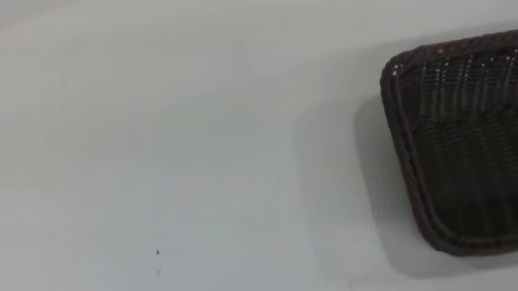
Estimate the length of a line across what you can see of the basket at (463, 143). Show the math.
Actual span ~ 18.9 cm
Edge pixels: (448, 42), (448, 253)
Apparent span = 253 - 42 = 211 px
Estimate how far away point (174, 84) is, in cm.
62.7
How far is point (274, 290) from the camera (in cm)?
55.9
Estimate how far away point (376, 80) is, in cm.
61.3
